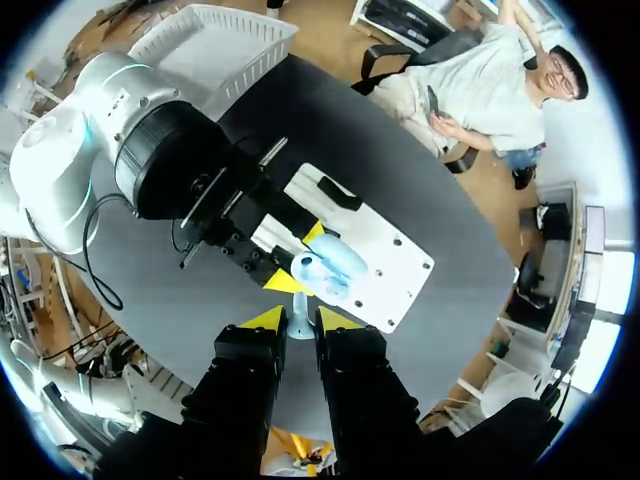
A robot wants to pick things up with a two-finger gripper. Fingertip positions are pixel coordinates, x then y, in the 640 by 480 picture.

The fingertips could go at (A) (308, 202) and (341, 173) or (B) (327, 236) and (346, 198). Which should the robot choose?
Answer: A

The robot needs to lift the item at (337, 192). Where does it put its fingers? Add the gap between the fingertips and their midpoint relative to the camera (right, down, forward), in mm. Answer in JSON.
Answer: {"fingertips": [[328, 207], [343, 185]], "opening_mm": 43, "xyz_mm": [42, -57, 318]}

